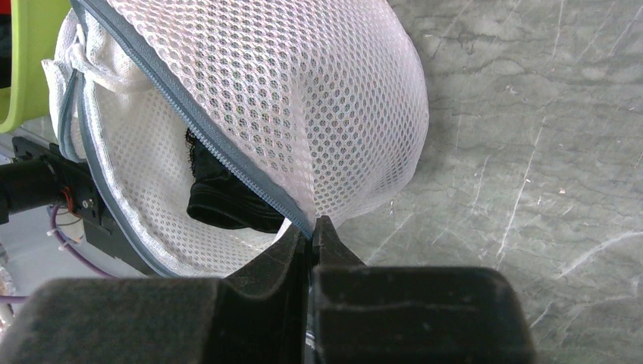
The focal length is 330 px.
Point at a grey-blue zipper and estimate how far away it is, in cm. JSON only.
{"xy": [119, 28], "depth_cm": 10.2}
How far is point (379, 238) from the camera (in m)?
0.249
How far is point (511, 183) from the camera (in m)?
0.197
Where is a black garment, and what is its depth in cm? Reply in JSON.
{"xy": [226, 206], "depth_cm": 21.9}
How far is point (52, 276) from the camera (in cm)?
57.0
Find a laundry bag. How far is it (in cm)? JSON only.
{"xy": [280, 81], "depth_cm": 11.6}
